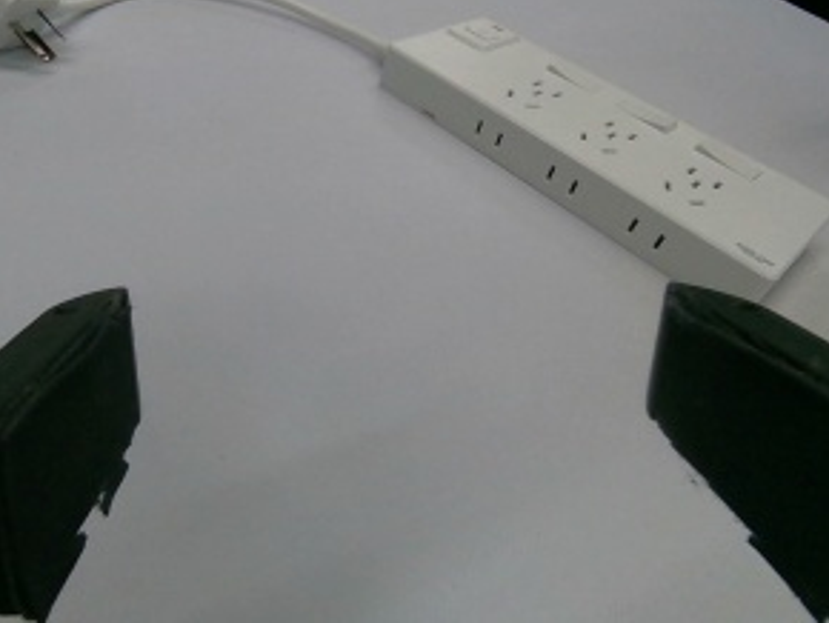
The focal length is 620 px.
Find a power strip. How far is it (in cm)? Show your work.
Location: (610, 147)
Endpoints: (390, 45), (793, 261)
Apparent size = sqrt((793 - 390)**2 + (261 - 45)**2) = 457 px
True size ~ 21.1 cm
Distance from the camera = focal length * true size / apparent size = 620 * 21.1 / 457 = 28.6 cm
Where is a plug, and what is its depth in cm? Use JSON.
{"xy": [12, 12], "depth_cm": 30.0}
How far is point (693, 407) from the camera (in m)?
0.083
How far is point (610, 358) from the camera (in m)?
0.228
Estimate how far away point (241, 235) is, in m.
0.249
